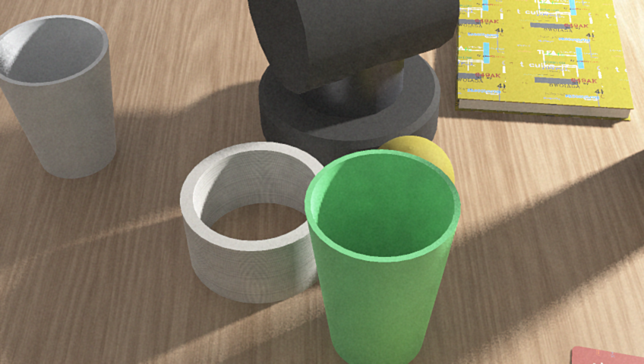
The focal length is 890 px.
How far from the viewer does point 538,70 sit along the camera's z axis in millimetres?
671

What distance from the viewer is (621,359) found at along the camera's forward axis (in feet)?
1.647

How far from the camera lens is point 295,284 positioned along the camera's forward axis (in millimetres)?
533

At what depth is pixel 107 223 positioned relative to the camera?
1.919 feet

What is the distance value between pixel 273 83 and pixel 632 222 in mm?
258

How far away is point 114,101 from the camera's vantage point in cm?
67.3

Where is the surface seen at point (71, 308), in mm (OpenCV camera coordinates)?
(-150, 76, 536)

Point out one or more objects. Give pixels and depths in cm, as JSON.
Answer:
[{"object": "cup", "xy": [65, 105], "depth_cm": 56.1}]

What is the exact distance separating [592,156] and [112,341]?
1.129 feet

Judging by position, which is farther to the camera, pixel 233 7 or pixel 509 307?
pixel 233 7

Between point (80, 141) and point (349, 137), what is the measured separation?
17.8 centimetres

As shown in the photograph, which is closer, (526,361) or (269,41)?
(526,361)

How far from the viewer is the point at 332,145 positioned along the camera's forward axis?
1.923 feet

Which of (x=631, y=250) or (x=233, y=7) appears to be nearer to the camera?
(x=631, y=250)

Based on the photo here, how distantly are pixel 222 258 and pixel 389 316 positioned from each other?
11.1cm

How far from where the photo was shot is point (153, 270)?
0.556 m

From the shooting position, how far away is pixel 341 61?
1.788ft

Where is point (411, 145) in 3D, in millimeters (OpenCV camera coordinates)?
(55, -23, 549)
